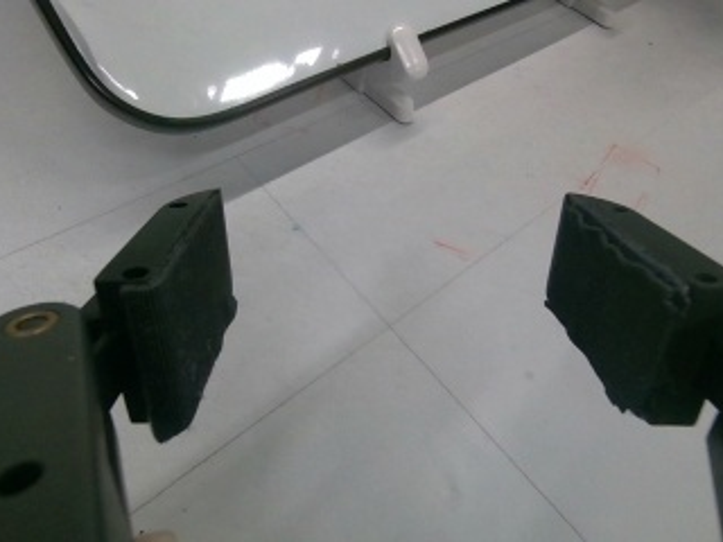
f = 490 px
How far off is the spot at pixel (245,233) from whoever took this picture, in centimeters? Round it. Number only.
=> 18
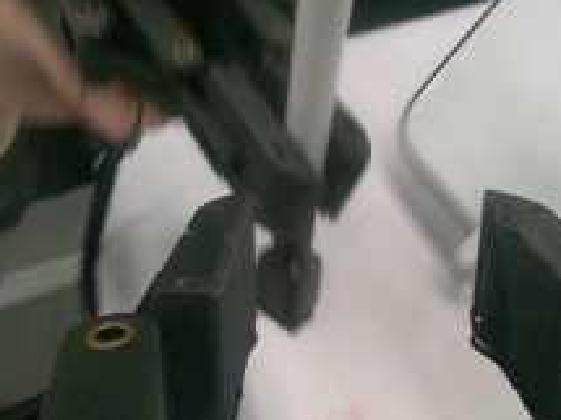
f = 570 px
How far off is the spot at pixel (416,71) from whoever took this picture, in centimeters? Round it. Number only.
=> 46
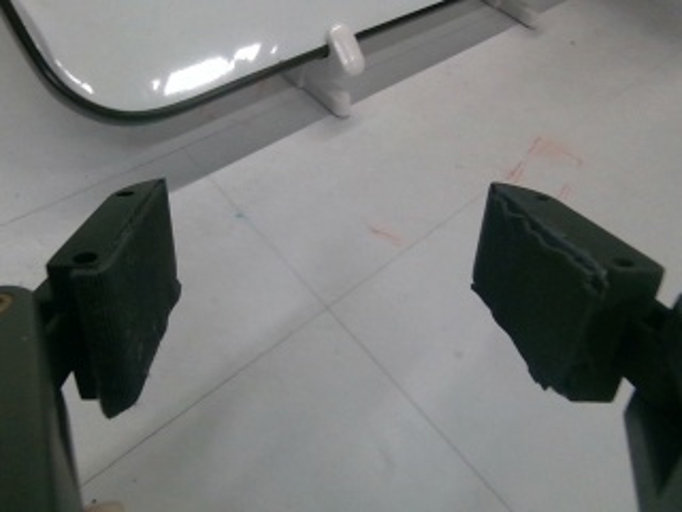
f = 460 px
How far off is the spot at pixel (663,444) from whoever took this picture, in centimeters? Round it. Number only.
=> 7
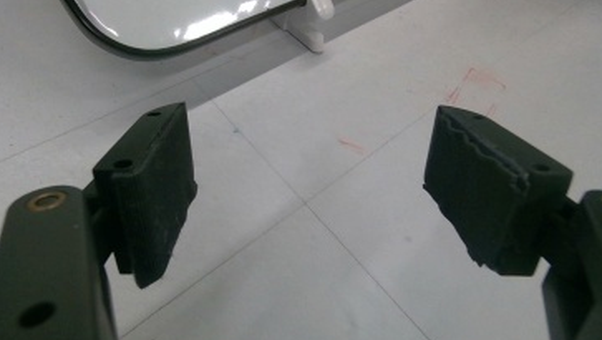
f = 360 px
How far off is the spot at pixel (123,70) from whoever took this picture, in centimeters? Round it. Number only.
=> 19
